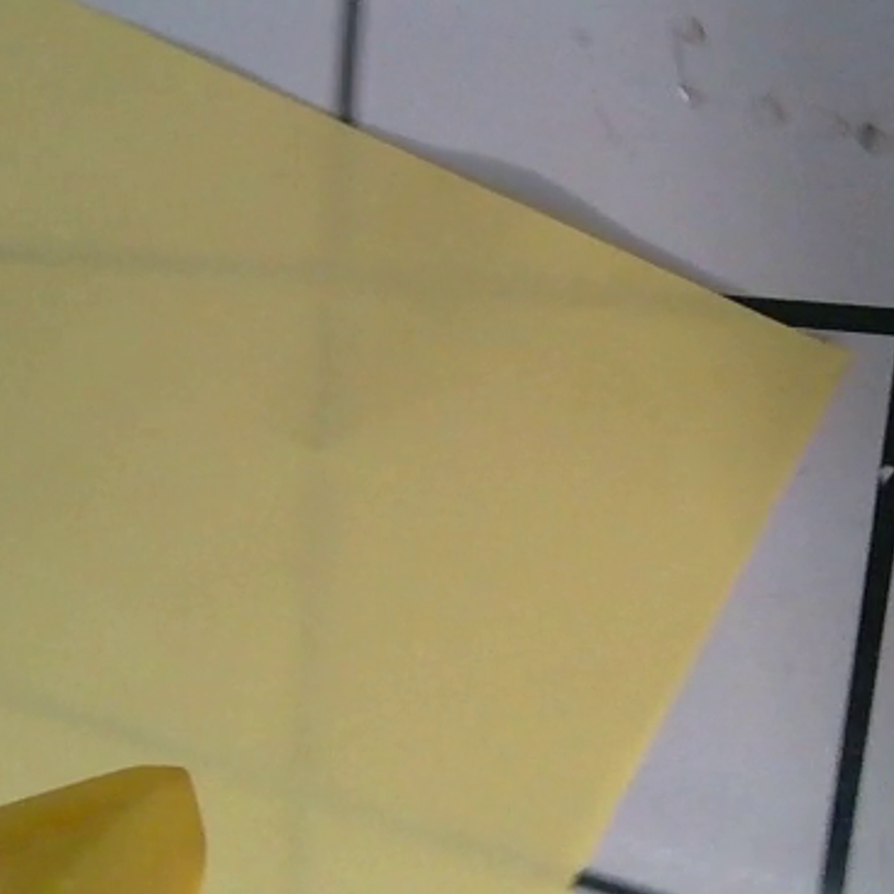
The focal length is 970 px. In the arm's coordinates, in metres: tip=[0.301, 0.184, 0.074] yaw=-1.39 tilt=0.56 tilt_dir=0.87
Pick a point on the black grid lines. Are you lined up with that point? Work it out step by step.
Black grid lines: pixel (875, 567)
Where the gripper would land: (704, 648)
Error right in the picture ≈ 0.026 m
Error up in the picture ≈ 0.014 m
Picture right, in the arm's axes = (cos(yaw), sin(yaw)) = (cos(-1.39), sin(-1.39)) = (0.180, -0.984)
Picture up, in the arm's axes = (-sin(yaw), cos(yaw)) = (0.984, 0.180)
Move = error right · picture right + error up · picture up = 0.026 · (0.180, -0.984) + 0.014 · (0.984, 0.180) = (0.018, -0.023) m
Target = tip + move = (0.301, 0.184) + (0.018, -0.023) = (0.319, 0.161) m
Length of the move = √(0.018² + (-0.023)²) = 0.029 m
Lined up (within 0.02 m)? 0.029 ≥ 0.02, so no
